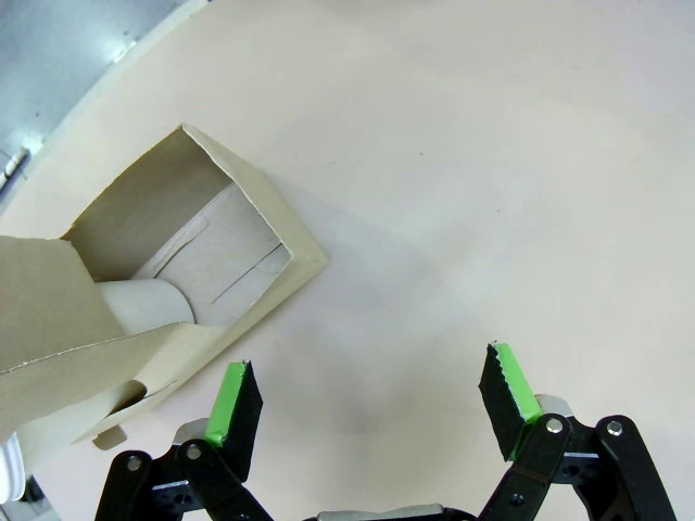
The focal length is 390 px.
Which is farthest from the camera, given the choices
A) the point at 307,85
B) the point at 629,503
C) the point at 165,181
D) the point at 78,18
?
the point at 78,18

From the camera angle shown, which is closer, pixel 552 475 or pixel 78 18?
pixel 552 475

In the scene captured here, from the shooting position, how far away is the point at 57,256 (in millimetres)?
154

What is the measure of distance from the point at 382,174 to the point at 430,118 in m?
0.049

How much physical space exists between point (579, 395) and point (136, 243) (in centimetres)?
30.2

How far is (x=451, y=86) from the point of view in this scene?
23.7cm

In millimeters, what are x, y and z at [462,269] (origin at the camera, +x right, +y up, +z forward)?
(69, -2, 231)

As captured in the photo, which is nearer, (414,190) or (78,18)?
(414,190)

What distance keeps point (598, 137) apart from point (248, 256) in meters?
0.251

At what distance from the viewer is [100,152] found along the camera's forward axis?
0.904ft

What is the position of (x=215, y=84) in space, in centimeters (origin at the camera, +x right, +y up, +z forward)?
(-9.8, 13.6, 26.2)

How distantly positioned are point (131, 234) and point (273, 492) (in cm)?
19.5

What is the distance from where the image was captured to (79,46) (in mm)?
1408

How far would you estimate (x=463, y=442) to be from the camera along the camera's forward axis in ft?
0.736

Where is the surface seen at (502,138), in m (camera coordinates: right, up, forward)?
(0.100, 0.082, 0.231)

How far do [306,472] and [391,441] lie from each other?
0.202 ft

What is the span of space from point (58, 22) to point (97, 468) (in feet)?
7.948

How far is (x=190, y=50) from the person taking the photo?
0.268 meters

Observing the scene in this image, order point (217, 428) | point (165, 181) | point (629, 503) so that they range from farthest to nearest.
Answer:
point (165, 181) → point (217, 428) → point (629, 503)

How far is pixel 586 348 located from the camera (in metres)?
0.216

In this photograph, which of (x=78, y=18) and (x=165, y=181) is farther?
(x=78, y=18)

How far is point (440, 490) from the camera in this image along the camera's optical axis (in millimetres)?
224

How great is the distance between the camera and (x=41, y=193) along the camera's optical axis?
28.5cm
